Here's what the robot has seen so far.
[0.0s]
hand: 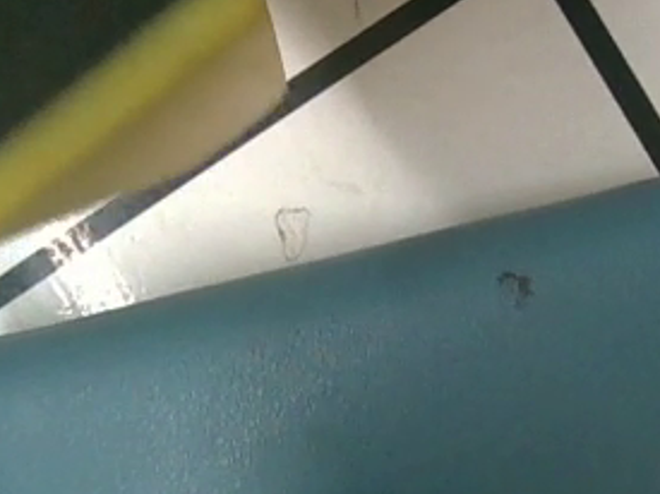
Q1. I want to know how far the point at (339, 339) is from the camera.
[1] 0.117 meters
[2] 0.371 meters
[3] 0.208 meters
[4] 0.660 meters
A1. 1

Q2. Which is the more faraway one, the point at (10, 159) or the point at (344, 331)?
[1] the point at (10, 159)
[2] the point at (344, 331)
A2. 2

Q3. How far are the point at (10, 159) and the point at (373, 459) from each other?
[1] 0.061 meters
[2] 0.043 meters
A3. 1

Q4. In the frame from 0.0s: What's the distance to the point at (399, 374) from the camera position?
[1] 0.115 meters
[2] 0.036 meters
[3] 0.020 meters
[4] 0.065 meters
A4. 1

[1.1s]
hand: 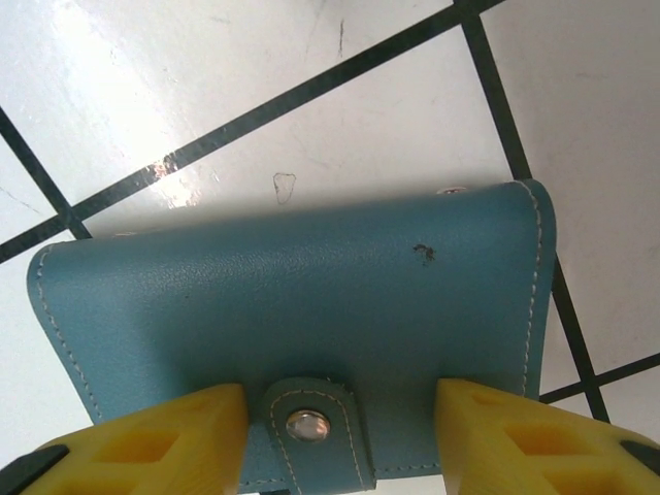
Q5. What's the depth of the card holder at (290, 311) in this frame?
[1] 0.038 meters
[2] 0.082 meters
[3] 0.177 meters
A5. 2

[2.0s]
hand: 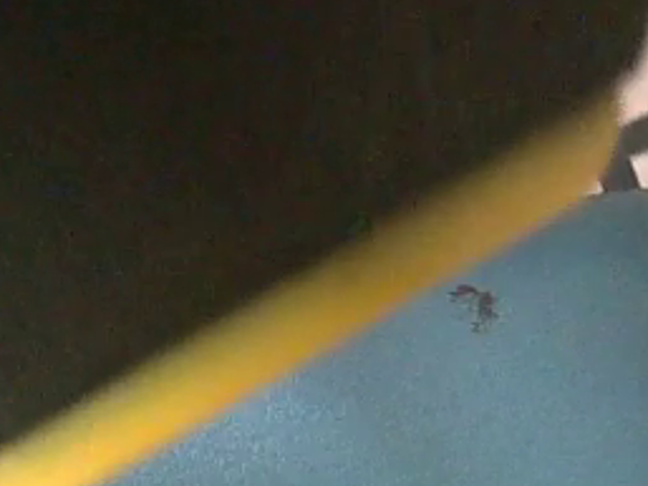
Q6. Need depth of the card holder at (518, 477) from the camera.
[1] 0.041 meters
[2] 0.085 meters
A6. 2

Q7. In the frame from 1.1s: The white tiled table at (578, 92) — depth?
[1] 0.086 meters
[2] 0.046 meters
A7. 1

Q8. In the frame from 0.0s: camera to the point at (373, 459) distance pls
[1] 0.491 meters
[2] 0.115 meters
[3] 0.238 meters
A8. 2

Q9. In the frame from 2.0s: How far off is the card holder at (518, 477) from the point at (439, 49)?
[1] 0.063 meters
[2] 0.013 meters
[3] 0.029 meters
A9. 1

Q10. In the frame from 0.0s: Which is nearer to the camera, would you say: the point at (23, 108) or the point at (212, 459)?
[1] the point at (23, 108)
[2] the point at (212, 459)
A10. 1

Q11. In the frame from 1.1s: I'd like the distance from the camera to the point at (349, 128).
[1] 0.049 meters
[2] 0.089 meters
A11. 2

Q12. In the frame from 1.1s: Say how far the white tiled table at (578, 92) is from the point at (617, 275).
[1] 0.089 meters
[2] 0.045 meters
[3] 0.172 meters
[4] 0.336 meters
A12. 2

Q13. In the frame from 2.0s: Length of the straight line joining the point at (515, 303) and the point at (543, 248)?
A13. 0.005 meters.

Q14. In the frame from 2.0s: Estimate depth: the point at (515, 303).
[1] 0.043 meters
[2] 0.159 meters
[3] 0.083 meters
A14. 3

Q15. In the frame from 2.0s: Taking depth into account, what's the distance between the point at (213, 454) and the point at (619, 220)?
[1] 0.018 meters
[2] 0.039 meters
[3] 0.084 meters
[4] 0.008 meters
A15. 2

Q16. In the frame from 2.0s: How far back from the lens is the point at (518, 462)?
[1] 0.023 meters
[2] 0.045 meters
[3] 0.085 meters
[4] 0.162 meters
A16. 3

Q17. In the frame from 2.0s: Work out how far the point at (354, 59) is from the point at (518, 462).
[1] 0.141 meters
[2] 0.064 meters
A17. 2

